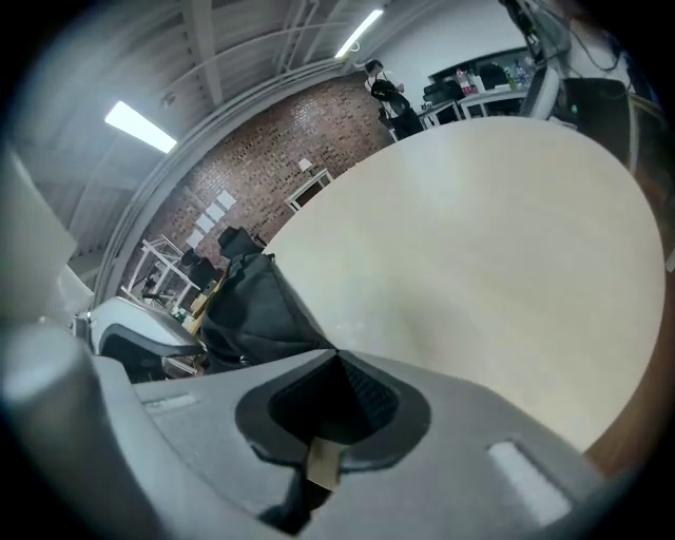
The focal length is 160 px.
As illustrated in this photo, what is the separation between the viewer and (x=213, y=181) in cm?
208.0

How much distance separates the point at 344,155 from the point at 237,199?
231.6cm

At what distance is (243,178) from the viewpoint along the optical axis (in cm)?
229.7

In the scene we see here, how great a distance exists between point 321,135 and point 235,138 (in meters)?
1.61

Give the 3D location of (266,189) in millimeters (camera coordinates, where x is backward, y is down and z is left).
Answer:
(-2544, -1475, 1336)

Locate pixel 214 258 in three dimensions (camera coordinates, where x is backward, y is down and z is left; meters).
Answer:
(-2.497, -0.216, 2.328)

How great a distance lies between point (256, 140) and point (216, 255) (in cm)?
220.7

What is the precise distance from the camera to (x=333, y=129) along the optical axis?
8.673 ft

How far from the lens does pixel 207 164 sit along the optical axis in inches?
75.43

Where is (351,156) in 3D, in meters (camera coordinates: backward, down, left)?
(-3.025, -2.489, -0.255)

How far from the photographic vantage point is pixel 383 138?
317.4 cm

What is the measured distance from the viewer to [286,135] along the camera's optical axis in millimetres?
2331

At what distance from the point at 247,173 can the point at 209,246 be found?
4.813 ft

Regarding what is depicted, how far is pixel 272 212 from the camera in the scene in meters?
2.74

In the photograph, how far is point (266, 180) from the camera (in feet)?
8.18

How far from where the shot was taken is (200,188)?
2.01m
